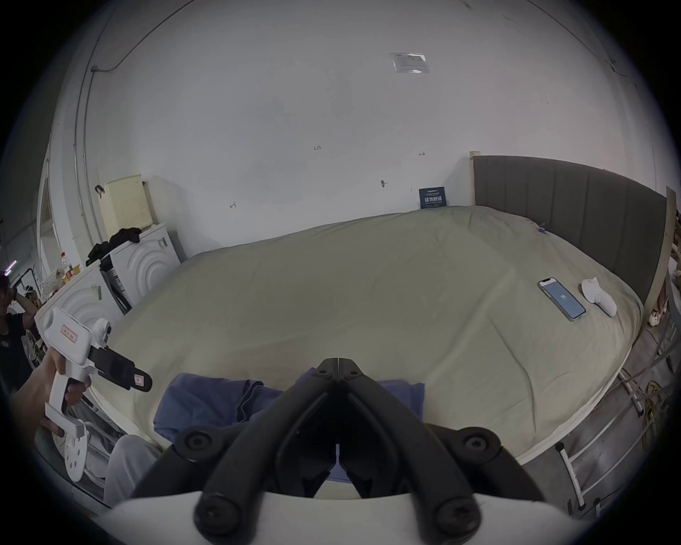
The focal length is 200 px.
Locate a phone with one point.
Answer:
(561, 298)

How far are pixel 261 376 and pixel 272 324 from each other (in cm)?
14.2

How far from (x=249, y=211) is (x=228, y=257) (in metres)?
0.377

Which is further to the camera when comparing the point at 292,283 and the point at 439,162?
the point at 439,162

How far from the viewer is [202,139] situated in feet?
3.137

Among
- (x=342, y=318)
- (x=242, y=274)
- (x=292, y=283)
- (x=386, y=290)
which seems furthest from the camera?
(x=242, y=274)

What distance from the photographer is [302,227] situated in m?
1.246

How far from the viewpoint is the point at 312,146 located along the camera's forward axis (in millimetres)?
1017

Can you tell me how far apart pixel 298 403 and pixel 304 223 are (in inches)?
48.84

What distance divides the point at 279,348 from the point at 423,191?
46.27 inches

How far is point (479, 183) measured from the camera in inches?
35.90

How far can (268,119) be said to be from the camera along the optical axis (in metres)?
0.930

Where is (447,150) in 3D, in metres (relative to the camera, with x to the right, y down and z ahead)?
(0.654, -0.751, 0.980)

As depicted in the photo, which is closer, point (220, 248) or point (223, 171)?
point (223, 171)

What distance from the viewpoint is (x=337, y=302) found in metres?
0.461

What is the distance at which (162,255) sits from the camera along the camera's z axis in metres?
1.069

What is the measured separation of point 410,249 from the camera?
62.1cm

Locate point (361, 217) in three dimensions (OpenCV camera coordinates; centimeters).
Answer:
(13.2, -34.2, 120.6)
